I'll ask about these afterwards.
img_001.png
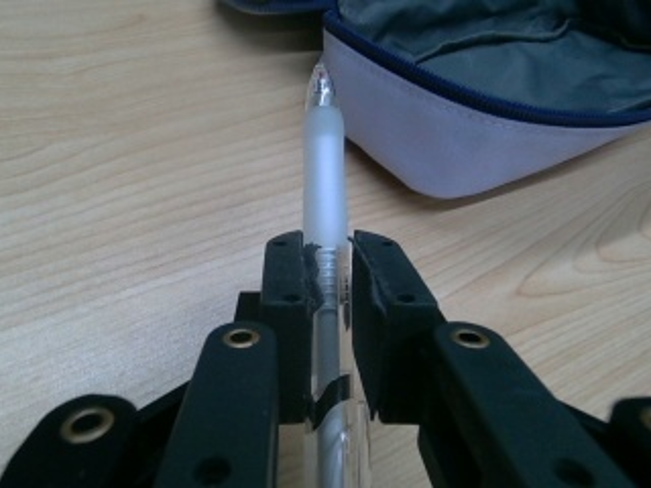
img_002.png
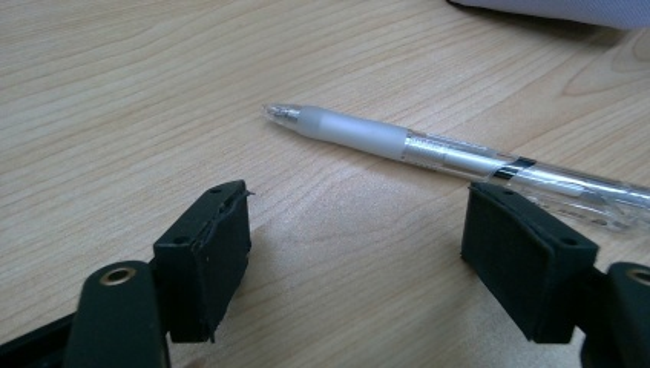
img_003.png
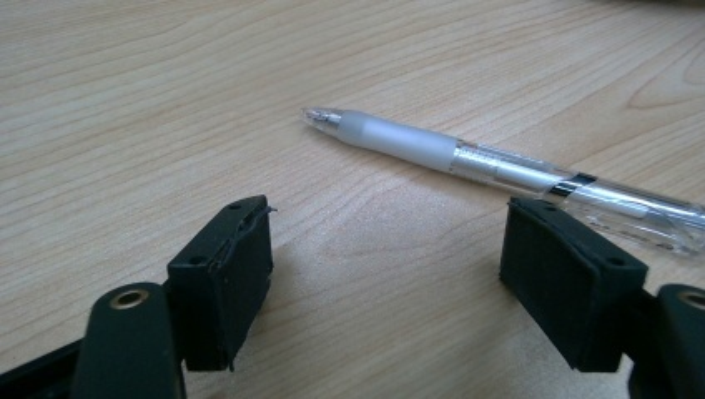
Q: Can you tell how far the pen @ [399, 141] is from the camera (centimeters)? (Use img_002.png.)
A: Roughly 11.6 centimeters
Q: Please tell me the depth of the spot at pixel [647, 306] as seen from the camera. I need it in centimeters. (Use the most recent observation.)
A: Roughly 6.2 centimeters
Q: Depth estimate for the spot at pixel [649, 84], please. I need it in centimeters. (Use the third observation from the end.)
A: Roughly 25.0 centimeters
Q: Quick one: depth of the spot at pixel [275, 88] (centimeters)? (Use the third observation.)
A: Roughly 14.2 centimeters
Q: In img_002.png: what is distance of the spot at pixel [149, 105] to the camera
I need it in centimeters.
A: Roughly 13.5 centimeters
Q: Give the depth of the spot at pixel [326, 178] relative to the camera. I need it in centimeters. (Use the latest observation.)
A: Roughly 12.1 centimeters
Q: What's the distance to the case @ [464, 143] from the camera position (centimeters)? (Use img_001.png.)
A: Roughly 15.7 centimeters
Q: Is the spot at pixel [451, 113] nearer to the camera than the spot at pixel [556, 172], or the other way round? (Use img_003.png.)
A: The spot at pixel [556, 172]
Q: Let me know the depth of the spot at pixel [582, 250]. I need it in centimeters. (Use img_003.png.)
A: Roughly 6.6 centimeters
